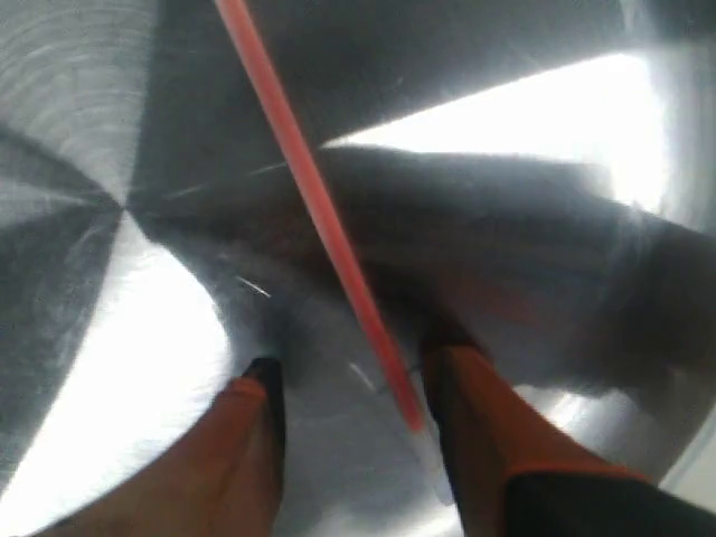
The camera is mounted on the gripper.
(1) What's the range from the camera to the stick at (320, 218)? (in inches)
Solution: The depth is 4.3 in.
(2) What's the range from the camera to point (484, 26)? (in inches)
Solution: The depth is 3.9 in.
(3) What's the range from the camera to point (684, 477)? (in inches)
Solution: The depth is 5.0 in.
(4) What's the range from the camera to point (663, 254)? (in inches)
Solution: The depth is 4.4 in.
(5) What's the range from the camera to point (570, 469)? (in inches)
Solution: The depth is 2.9 in.
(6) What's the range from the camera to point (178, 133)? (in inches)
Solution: The depth is 4.1 in.
